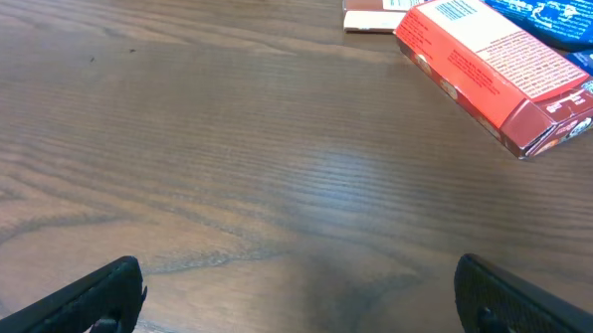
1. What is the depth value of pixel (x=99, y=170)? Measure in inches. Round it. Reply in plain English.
Looking through the camera, pixel (x=99, y=170) is about 9 inches away.
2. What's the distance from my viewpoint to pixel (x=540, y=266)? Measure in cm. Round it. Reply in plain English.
The depth of pixel (x=540, y=266) is 19 centimetres.
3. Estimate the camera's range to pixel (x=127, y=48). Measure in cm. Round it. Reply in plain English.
From the viewpoint of this photo, pixel (x=127, y=48) is 31 centimetres away.
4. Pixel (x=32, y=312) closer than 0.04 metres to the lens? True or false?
False.
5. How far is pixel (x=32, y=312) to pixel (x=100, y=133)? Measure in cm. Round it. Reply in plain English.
Measured in 3D, the distance from pixel (x=32, y=312) to pixel (x=100, y=133) is 22 centimetres.
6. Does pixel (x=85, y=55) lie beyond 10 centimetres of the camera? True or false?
True.
